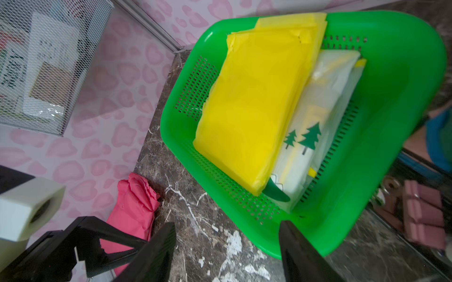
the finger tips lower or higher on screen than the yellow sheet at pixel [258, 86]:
lower
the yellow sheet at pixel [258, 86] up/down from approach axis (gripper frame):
up by 4.9 cm
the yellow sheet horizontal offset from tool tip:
right by 5.1 cm
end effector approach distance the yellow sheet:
19.5 cm
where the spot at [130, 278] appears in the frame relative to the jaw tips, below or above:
below
